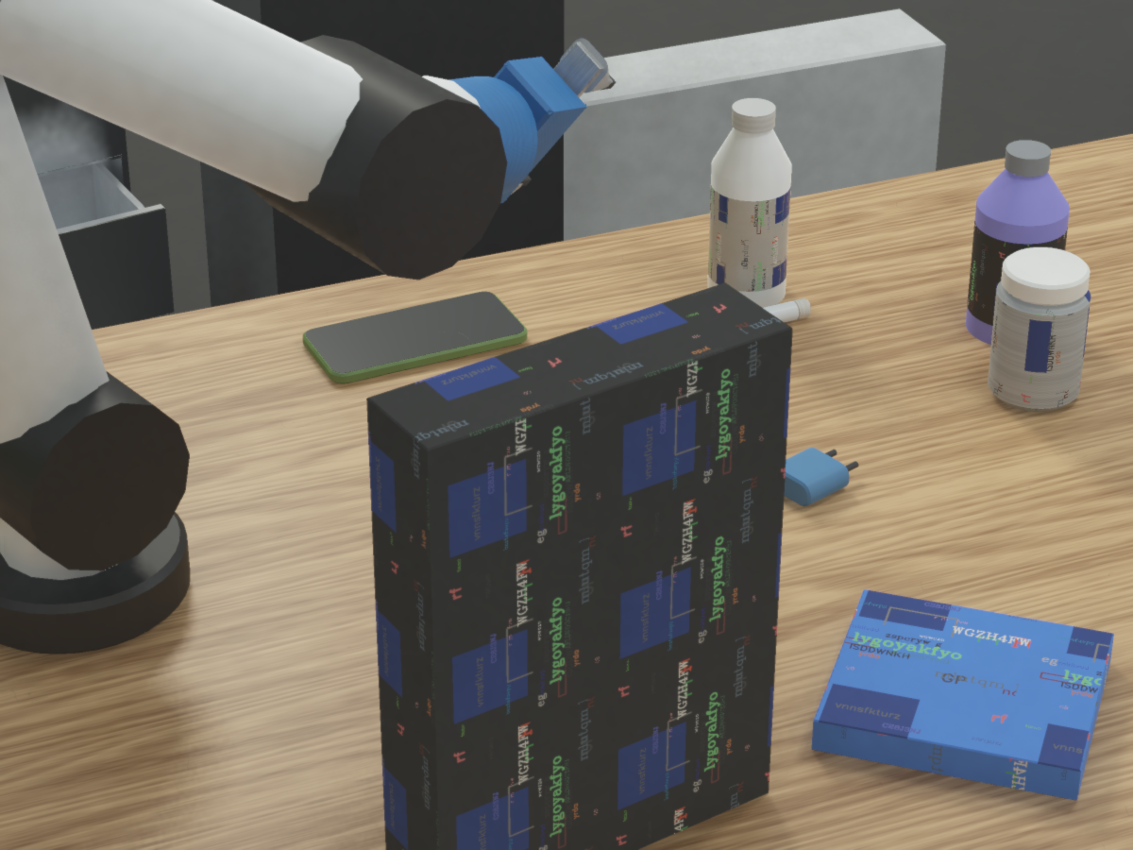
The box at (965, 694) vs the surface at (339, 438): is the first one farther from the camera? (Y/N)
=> N
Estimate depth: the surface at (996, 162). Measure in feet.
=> 6.9
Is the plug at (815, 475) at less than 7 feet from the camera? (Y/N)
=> Y
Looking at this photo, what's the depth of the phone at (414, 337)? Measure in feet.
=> 6.1
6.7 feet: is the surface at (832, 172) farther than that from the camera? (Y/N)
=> Y
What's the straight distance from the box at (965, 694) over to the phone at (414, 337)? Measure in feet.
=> 1.7
